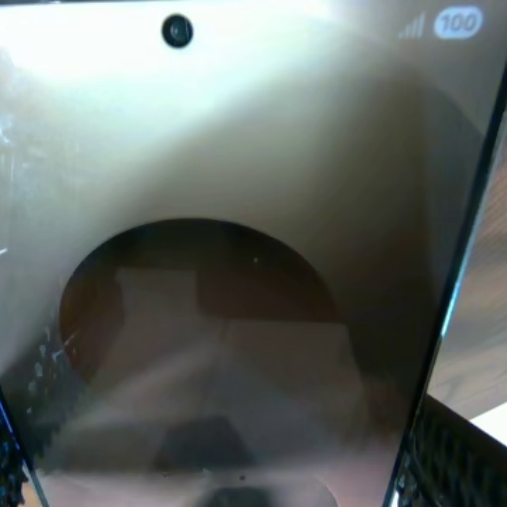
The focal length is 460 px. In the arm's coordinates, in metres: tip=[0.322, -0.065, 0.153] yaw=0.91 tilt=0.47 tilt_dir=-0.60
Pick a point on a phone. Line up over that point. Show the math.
Phone: pixel (196, 166)
Spot straight below the gripper: (214, 416)
Offset right in the picture ≈ -0.002 m
Offset up in the picture ≈ 0.048 m
Picture right, in the arm's axes = (cos(yaw), sin(yaw)) = (cos(0.91), sin(0.91)) = (0.614, 0.790)
Picture up, in the arm's axes = (-sin(yaw), cos(yaw)) = (-0.790, 0.614)
Move = offset right × picture right + offset up × picture up = -0.002 × (0.614, 0.790) + 0.048 × (-0.790, 0.614) = (-0.039, 0.028) m
Goal = tip + move = (0.322, -0.065) + (-0.039, 0.028) = (0.283, -0.037) m
Distance to move = √((-0.039)² + 0.028²) = 0.048 m
Lined up already (within 0.02 m)? 0.048 ≥ 0.02, so no
